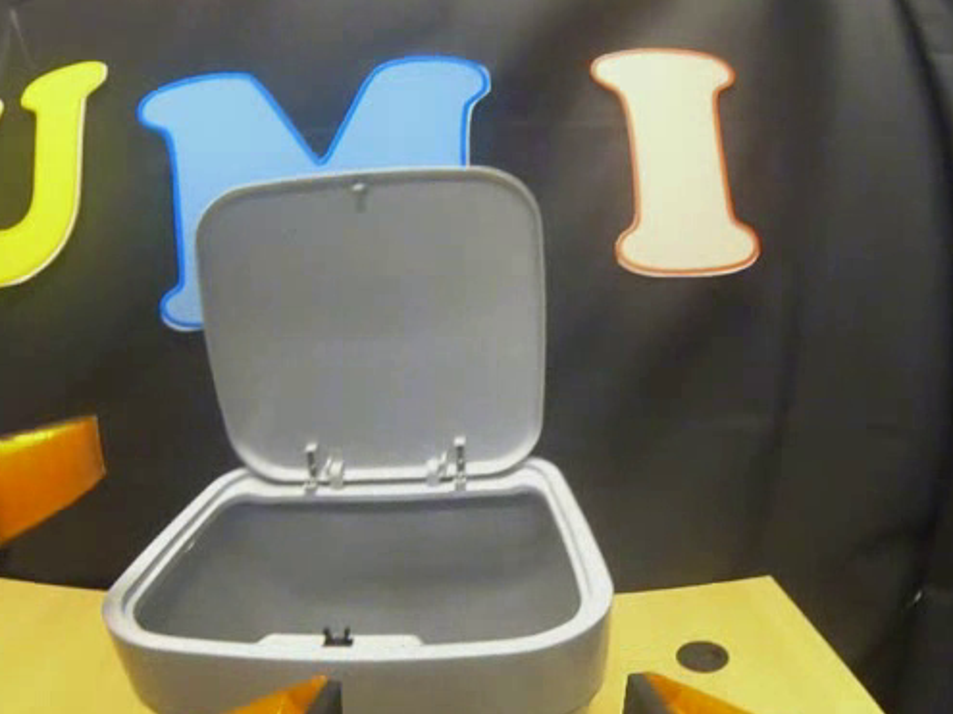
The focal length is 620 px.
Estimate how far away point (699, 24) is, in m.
0.50
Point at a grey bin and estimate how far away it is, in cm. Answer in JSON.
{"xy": [389, 535], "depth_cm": 36.6}
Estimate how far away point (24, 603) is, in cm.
54.9
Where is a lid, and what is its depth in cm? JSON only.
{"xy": [372, 272], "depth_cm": 31.7}
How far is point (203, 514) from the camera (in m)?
0.29
